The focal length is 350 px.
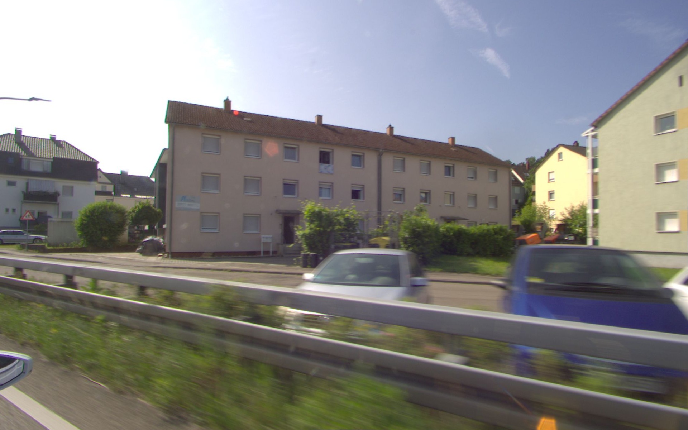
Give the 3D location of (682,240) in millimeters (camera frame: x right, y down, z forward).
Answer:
(17657, 956, 18393)

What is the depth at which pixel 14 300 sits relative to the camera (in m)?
5.97

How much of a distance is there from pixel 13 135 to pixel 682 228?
68010mm

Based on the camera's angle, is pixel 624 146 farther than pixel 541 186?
No

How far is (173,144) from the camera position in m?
23.4

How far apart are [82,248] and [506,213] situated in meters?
38.9

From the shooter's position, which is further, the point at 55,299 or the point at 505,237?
the point at 505,237

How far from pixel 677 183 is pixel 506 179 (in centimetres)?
1816

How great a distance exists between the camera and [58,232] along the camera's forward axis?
3139cm

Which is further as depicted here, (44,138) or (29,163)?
(44,138)

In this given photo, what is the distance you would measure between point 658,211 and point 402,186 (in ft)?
55.8

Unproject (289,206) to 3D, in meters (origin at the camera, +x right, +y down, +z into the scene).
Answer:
(-4.16, -1.07, 26.63)

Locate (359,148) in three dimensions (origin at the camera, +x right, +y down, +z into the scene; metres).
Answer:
(1.23, -5.83, 29.30)

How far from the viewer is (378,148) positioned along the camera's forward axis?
98.6 ft

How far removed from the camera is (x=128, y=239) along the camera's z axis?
34.2m

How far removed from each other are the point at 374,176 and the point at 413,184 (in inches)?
161

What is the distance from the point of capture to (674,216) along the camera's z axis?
62.1 ft

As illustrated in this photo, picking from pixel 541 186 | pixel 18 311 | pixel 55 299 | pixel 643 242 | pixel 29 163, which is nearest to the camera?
pixel 55 299

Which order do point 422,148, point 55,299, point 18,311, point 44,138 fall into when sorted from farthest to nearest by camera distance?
point 44,138 > point 422,148 > point 18,311 > point 55,299

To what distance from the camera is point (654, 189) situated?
19531 mm

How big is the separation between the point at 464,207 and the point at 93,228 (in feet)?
109

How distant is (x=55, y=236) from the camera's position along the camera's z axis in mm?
31273

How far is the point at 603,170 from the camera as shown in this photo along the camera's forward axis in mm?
21895
